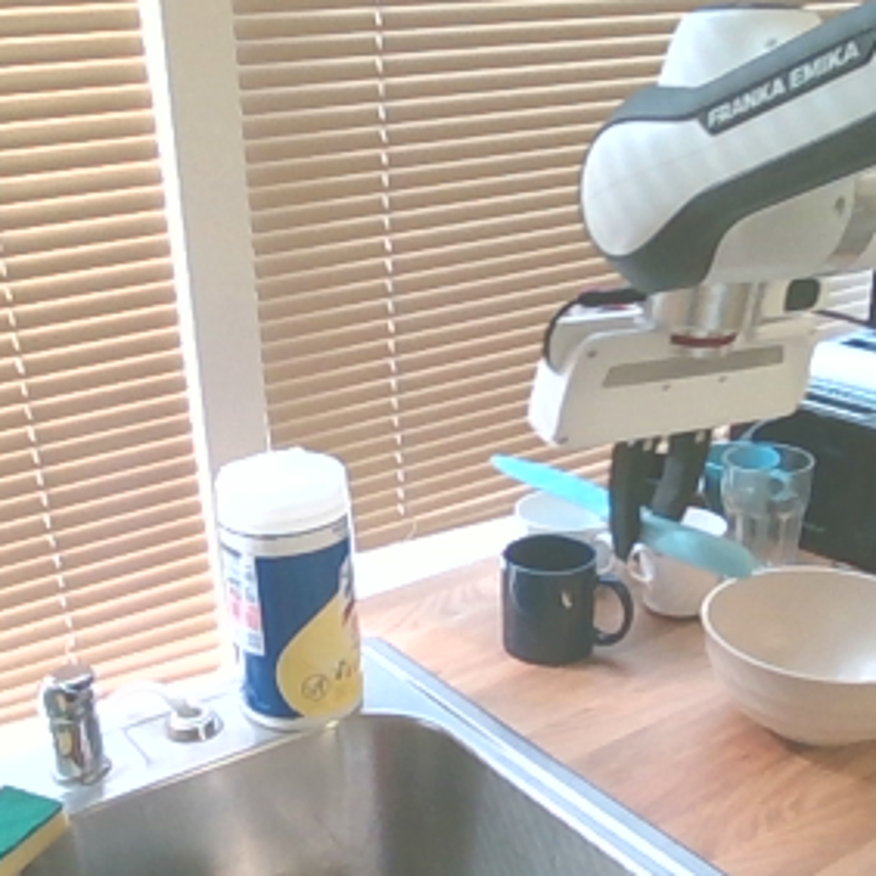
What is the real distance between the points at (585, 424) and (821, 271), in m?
0.17
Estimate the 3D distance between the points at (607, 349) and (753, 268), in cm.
13.1
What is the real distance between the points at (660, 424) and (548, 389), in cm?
8.5
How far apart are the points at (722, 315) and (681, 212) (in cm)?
17.0
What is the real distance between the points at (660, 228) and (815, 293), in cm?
22.8
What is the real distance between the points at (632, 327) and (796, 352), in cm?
13.3
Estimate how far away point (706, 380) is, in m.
0.79
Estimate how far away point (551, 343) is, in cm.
74.1
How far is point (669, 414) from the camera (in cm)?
78.6
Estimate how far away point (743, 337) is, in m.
0.78
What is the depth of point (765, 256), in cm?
61.4
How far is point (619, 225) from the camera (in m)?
0.61
